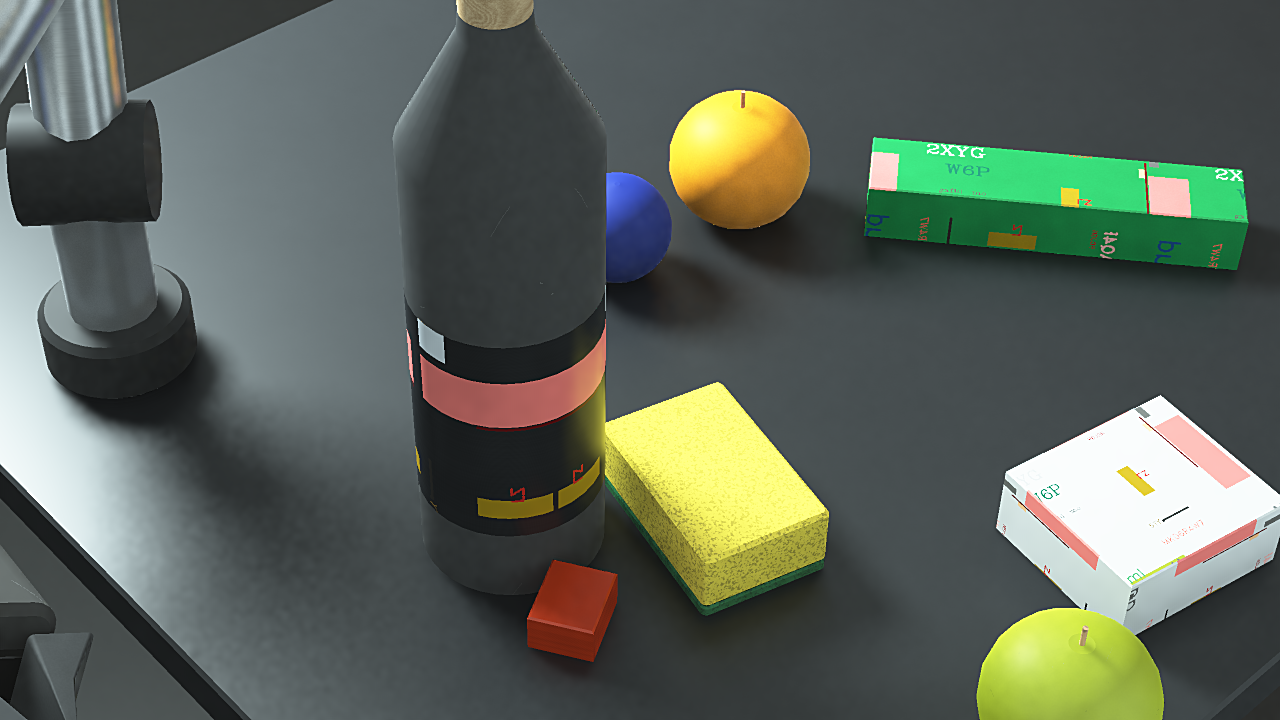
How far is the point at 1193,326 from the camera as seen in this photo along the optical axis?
1189 mm

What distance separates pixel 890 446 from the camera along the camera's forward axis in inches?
44.02

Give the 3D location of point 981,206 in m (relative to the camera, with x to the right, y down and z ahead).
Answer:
(0.186, -0.084, 1.217)

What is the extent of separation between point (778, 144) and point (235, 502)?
13.74 inches

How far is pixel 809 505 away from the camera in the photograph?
1033mm

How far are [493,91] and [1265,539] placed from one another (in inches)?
17.10

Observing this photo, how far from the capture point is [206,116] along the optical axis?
1.317 metres

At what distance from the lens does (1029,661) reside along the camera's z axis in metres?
0.929

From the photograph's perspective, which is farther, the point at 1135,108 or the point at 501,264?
the point at 1135,108

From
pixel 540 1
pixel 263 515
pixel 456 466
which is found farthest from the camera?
pixel 540 1

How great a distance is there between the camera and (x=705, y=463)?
105.3cm

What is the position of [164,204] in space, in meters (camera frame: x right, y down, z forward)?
(-0.268, -0.088, 1.254)

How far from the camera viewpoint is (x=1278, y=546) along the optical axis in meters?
1.071

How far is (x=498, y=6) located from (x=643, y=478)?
0.275m

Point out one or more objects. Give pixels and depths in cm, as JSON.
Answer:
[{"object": "box", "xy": [1056, 203], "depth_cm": 121.0}, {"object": "block", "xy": [572, 610], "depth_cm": 100.7}]

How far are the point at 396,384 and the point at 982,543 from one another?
309 millimetres

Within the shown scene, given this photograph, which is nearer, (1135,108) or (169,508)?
(169,508)

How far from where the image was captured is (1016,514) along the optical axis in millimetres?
1056
